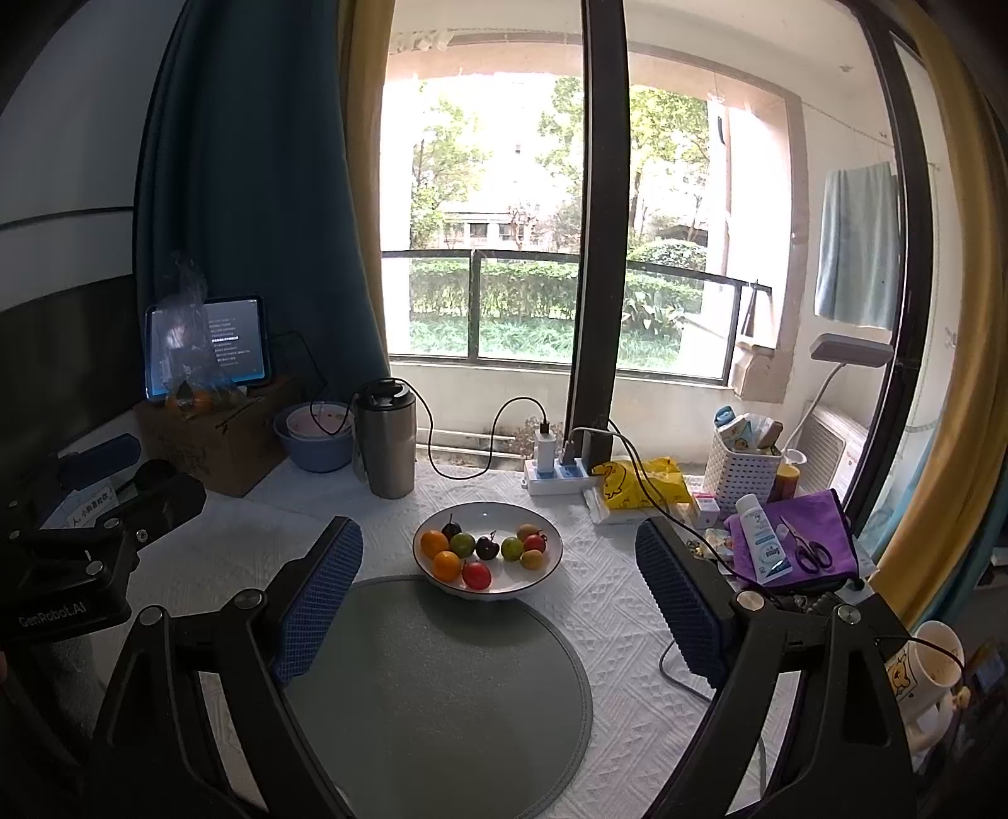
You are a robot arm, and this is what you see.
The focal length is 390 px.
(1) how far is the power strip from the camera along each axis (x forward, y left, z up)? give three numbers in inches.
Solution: (23.5, -3.7, -3.9)
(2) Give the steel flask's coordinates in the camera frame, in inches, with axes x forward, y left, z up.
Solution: (20.8, 6.2, -1.4)
